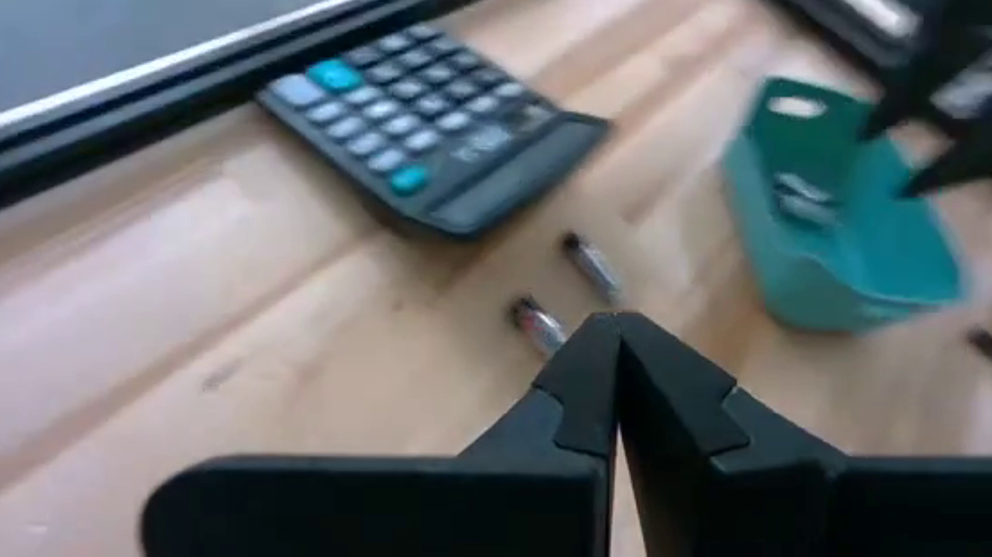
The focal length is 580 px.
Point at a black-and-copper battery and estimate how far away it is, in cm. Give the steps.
Location: (586, 257)
Opposite edges: (566, 234), (621, 298)
Apparent size = √((621 - 566)² + (298 - 234)²) = 84 px
Actual size ≈ 4.4 cm
Depth = focal length · actual size / apparent size = 580 · 4.4 / 84 = 30.4 cm
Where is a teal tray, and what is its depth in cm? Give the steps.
Location: (897, 257)
Opposite edges: (786, 79), (878, 325)
Apparent size = √((878 - 786)² + (325 - 79)²) = 263 px
Actual size ≈ 16.0 cm
Depth = focal length · actual size / apparent size = 580 · 16.0 / 263 = 35.3 cm
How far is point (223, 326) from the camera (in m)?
0.229
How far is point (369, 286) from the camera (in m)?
0.258
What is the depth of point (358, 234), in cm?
27.0
